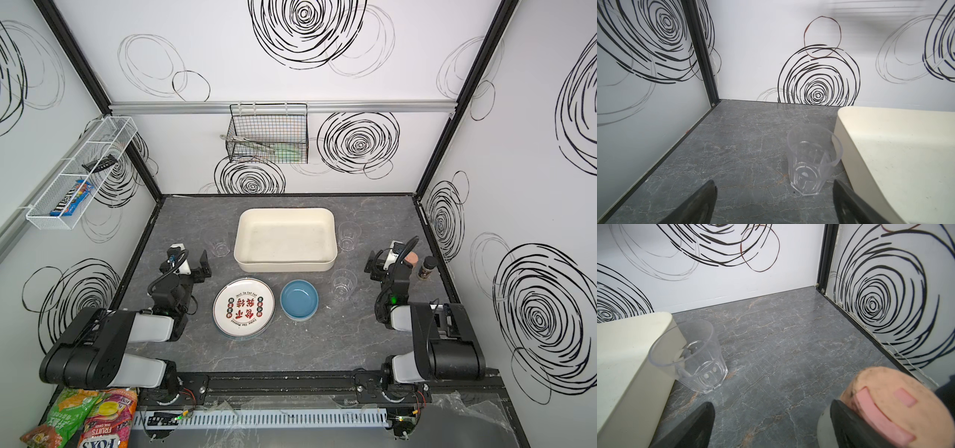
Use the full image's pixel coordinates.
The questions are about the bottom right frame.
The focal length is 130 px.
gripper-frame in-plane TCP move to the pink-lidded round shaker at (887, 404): 70 mm right, 20 mm up
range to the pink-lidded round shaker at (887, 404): 74 mm
